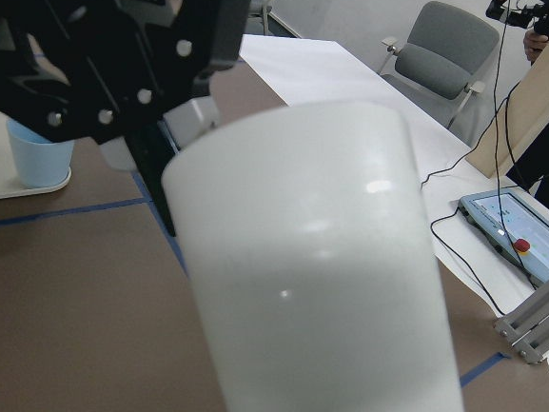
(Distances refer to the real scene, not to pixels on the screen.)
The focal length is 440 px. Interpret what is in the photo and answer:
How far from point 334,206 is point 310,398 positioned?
0.162ft

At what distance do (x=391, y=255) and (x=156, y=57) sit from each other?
9.6cm

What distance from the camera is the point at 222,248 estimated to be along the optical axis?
11.4 centimetres

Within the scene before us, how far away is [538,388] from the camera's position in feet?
1.907

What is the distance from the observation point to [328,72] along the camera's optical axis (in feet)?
4.759

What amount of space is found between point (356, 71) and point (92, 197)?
1.188 metres

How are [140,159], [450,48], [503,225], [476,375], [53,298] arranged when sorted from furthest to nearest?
[450,48] > [503,225] > [476,375] > [53,298] > [140,159]

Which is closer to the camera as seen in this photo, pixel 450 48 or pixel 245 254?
pixel 245 254

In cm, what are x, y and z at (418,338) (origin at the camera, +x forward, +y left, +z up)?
(11.8, -3.8, -3.5)

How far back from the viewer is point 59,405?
1.268 feet

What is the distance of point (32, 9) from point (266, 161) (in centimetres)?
9.7

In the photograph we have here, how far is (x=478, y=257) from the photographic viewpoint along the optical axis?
0.949m

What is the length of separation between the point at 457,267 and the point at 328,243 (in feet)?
2.867

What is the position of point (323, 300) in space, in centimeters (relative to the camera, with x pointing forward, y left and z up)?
(10.8, -1.2, -2.3)

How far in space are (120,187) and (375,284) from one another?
55.4cm

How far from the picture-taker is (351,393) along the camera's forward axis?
0.112 m

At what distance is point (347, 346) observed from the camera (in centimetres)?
11.1

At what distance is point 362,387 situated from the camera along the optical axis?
0.112 metres

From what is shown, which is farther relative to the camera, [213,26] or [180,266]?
[180,266]

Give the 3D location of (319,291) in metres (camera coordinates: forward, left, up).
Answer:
(0.108, -0.011, -0.021)

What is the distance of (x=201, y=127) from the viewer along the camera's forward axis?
147 mm

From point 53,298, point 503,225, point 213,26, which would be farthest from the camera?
point 503,225

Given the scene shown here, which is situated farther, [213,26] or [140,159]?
[140,159]
